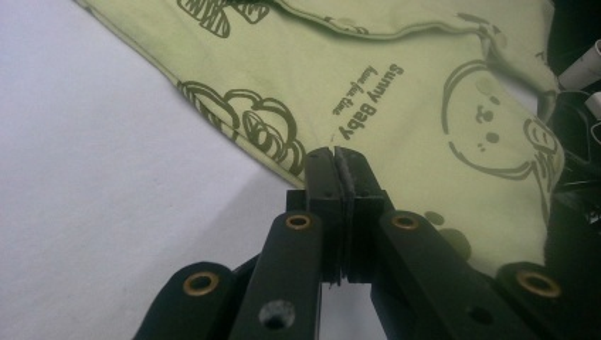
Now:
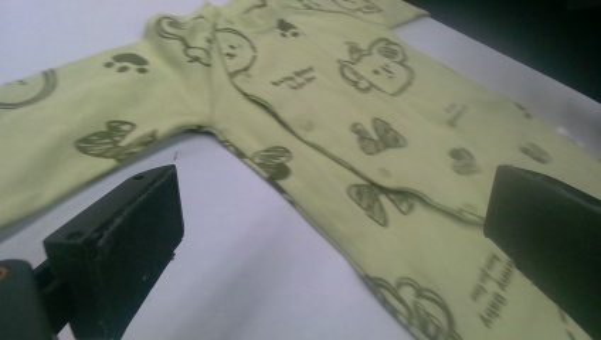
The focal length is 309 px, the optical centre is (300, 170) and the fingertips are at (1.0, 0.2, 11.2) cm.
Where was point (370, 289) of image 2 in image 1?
[188, 101]
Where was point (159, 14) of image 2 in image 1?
out of view
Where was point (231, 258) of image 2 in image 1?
out of view
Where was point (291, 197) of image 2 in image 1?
[86, 2]
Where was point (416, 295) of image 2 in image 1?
[253, 107]
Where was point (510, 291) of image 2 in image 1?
[384, 101]
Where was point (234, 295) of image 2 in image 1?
out of view
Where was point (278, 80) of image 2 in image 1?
out of view
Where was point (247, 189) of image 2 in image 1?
out of view
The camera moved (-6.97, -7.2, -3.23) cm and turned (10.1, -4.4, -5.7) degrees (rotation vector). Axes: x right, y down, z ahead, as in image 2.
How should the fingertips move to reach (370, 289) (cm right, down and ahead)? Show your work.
Same point in image 1: (188, 101)
Lens distortion: small
Corrected for the turn = (188, 101) rotated by (-10.1, 4.4, 5.7) degrees = (221, 148)
Parallax in x = 221 - 370 = -149 px
Pixels from centre = 221 - 300 = -79 px
Depth = (focal length * move right - pixels from centre * move ahead) / parallax = (309 * (-6.97) - (-79) * (-3.23)) / (-149) = (-2153.73 - 255.17) / (-149) = -2408.9 / (-149) = 16.2 cm
Right of the camera = (x - centre x) * depth / focal length = (370 - 300) * 16.2 / 309 = 3.7 cm
Down from the camera = (y - centre y) * depth / focal length = (289 - 170) * 16.2 / 309 = 6.2 cm
From the fingertips = (right, down, depth) - fingertips = (3.7, 6.2, 16.2) - (1.0, 0.2, 11.2) = (2.7, 6.0, 5.0) cm
Would closing now pinch that exact spot? no
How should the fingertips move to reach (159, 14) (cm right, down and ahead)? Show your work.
Same point in image 1: out of view, so can't triangulate
Depth: about 25.4 cm
Right of the camera = (x - centre x) * depth / focal length = (159 - 300) * 25.4 / 309 = -11.6 cm
Down from the camera = (y - centre y) * depth / focal length = (14 - 170) * 25.4 / 309 = -12.8 cm
From the fingertips = (right, down, depth) - fingertips = (-11.6, -12.8, 25.4) - (1.0, 0.2, 11.2) = (-12.6, -13.0, 14.2) cm
Would closing now pinch that exact spot? no
